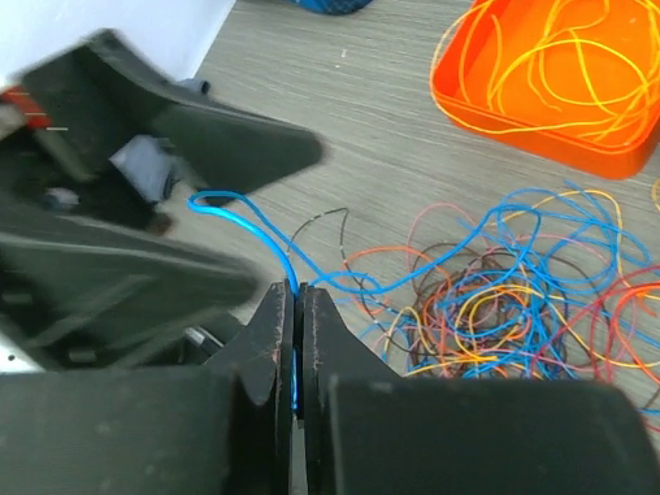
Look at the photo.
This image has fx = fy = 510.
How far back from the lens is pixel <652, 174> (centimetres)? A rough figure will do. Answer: 41
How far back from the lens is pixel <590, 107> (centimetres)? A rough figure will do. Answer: 44
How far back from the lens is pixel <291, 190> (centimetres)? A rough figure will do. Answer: 58
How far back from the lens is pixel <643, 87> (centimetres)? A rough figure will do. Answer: 42
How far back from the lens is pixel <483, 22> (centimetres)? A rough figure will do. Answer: 48
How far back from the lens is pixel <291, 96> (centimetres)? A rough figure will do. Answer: 62
